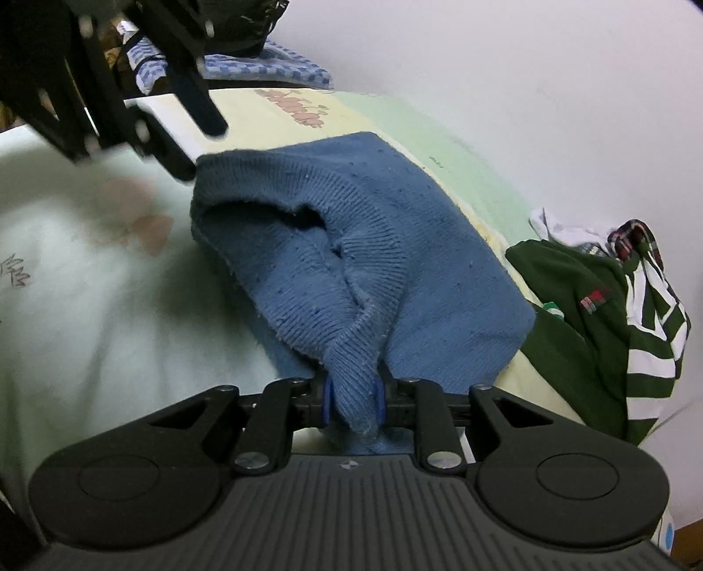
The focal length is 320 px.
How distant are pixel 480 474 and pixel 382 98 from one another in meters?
0.717

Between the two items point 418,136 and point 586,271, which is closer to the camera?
point 586,271

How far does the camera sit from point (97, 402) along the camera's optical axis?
125mm

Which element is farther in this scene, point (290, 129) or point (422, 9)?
point (422, 9)

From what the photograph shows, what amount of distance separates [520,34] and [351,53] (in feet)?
1.322

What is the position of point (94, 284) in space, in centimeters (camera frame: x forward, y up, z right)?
(15.9, 0.0, -16.1)

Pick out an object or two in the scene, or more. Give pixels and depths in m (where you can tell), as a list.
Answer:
- white wall (527, 88): 0.482 m
- blue knitted sweater (374, 246)

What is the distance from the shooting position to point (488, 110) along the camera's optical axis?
1.807 feet

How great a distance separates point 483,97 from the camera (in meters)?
0.545

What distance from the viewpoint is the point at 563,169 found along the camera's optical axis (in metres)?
0.510

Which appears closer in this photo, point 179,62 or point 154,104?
point 179,62

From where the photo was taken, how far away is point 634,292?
342 mm

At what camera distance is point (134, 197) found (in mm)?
208

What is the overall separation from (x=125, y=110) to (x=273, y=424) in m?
0.124

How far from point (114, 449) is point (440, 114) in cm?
72.8

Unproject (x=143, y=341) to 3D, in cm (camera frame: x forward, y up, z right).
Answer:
(15.7, -3.2, -11.9)

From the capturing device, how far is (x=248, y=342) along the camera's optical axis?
18.9 centimetres

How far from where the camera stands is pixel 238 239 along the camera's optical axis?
5.20 inches
